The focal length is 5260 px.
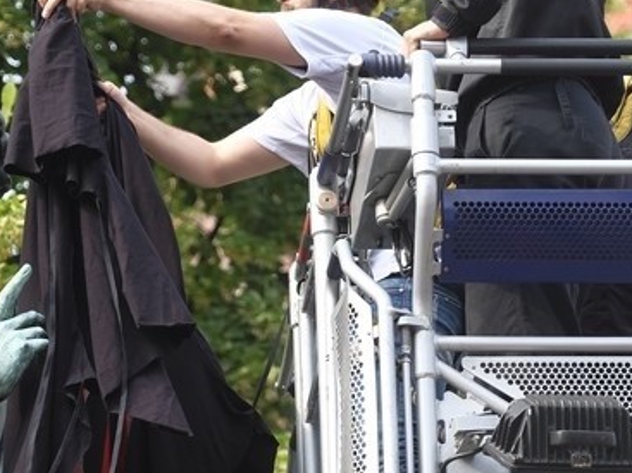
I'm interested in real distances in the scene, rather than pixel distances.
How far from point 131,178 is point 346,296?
1.85 feet

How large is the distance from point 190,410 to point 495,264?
81 cm

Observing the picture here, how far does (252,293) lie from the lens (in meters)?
24.7

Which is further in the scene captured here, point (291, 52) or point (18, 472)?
point (291, 52)

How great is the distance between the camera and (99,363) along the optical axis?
36.6 ft

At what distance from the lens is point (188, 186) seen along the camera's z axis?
82.1ft

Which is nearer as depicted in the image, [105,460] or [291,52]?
[105,460]

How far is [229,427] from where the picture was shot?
1192cm

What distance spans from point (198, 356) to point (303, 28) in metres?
1.53

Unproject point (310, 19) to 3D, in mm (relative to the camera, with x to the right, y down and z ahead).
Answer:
(-13, -548, 13285)

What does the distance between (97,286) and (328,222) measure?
1.38 metres

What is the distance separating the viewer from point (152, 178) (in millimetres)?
12112

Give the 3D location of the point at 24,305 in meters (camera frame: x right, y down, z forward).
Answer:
(-0.63, 0.15, 11.42)

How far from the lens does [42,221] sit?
11.7 metres

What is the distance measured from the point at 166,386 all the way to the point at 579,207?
104 cm

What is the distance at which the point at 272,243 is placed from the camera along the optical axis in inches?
991

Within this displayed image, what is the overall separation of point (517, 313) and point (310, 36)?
1.60 metres

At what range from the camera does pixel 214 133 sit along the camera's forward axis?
2546 cm

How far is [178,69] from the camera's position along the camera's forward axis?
84.4ft

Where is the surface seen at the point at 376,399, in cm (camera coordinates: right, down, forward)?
(13, 35, 1132)
